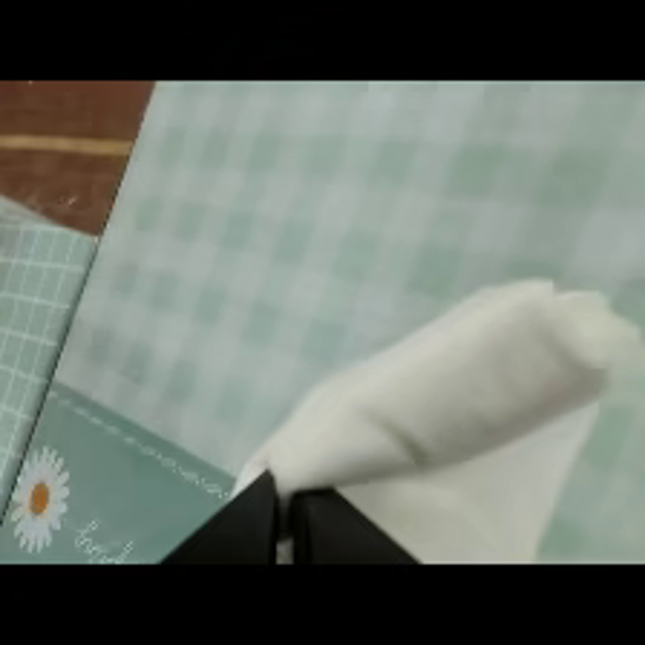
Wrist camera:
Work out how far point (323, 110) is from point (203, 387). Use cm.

about 28.4 cm

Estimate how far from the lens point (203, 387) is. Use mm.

about 649 mm

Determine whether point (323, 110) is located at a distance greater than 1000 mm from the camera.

no

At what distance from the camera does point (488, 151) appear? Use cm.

about 49.1 cm

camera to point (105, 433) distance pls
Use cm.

about 73.8 cm

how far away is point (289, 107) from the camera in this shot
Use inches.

about 24.9 in

